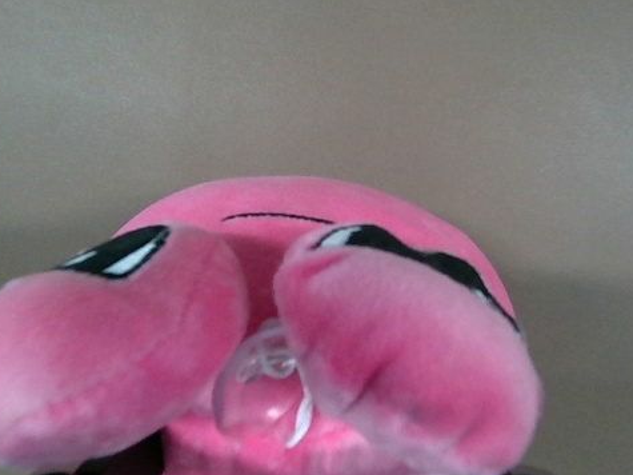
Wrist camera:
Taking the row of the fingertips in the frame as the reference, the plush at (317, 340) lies above it.
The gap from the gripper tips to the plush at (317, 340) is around 8.1 cm.
